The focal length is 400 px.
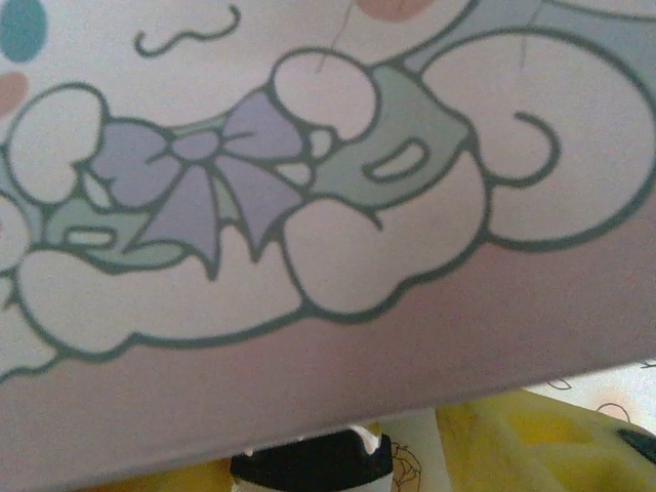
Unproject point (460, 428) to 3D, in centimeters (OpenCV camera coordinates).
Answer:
(2.4, 3.4, 7.4)

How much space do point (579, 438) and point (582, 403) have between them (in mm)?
45

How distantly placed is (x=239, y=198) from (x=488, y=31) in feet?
0.096

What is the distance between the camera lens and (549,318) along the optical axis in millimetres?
34

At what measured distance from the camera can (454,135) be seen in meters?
0.037

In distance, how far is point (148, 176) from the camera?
0.039 metres

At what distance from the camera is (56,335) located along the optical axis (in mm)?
36

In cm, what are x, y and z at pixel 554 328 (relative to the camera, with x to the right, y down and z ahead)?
(1.9, 0.7, 3.4)

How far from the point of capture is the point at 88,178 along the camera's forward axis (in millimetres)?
39

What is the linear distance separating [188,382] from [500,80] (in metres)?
0.040

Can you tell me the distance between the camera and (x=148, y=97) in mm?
40

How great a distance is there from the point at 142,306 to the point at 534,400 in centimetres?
7.0

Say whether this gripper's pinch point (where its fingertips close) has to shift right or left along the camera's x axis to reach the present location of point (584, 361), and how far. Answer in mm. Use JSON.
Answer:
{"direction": "right", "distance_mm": 20}

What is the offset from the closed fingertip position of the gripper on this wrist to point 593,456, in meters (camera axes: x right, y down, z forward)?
(0.036, -0.004, -0.036)

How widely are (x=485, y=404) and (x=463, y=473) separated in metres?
0.013

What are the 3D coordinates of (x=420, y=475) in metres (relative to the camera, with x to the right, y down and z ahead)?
(0.022, 0.057, 0.099)

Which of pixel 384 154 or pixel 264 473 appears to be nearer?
pixel 384 154

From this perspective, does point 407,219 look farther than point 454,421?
No

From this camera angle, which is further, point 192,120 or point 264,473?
point 264,473

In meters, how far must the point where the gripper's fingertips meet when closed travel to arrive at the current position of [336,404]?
0.063

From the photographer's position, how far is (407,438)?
10.1 cm

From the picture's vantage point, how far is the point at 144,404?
1.38 inches

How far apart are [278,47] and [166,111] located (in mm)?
13

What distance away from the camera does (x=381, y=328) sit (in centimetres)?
3.6
